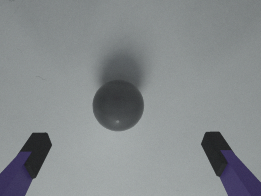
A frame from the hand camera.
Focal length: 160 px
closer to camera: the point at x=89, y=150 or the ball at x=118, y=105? The ball at x=118, y=105
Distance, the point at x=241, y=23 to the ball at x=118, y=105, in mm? Around 116 millimetres
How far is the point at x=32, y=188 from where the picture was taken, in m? Around 0.222 metres
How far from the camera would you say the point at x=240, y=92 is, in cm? Around 15.5 centimetres
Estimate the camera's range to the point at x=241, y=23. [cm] Around 12.4 centimetres
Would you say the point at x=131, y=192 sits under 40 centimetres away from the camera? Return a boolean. True
